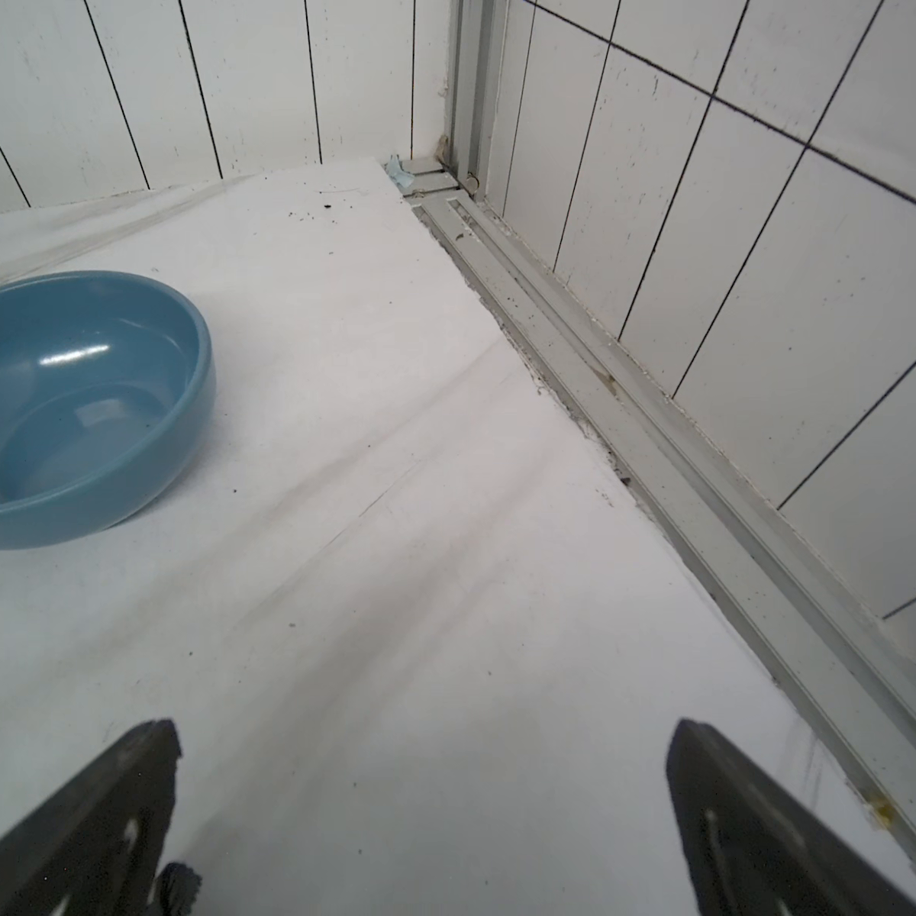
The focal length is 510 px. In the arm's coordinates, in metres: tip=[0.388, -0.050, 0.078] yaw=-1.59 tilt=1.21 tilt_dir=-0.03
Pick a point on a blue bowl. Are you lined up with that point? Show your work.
Blue bowl: at (24, 408)
Going straight down, the gripper lands at: (420, 819)
Offset right in the picture: about -0.170 m
Offset up in the picture: about 0.132 m
Picture right, in the arm's axes = (cos(yaw), sin(yaw)) = (cos(-1.59), sin(-1.59)) = (-0.019, -1.000)
Picture up, in the arm's axes = (-sin(yaw), cos(yaw)) = (1.000, -0.019)
Move = offset right * picture right + offset up * picture up = -0.170 * (-0.019, -1.000) + 0.132 * (1.000, -0.019) = (0.135, 0.167) m
New position = tip + move = (0.388, -0.050) + (0.135, 0.167) = (0.523, 0.117) m
Length of the move = sqrt(0.135^2 + 0.167^2) = 0.215 m
Lined up (within 0.02 m)? 0.215 >= 0.02, so no
